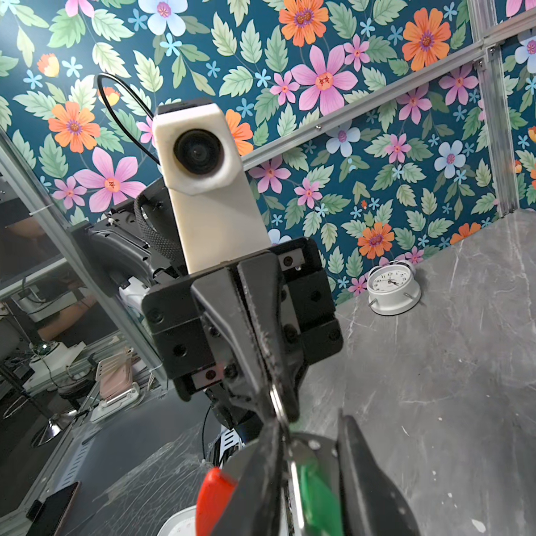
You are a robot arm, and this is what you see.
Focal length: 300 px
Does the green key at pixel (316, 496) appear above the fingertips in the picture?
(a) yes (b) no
(b)
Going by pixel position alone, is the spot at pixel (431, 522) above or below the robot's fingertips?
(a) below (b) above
(a)
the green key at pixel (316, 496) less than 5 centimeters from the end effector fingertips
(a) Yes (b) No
(a)
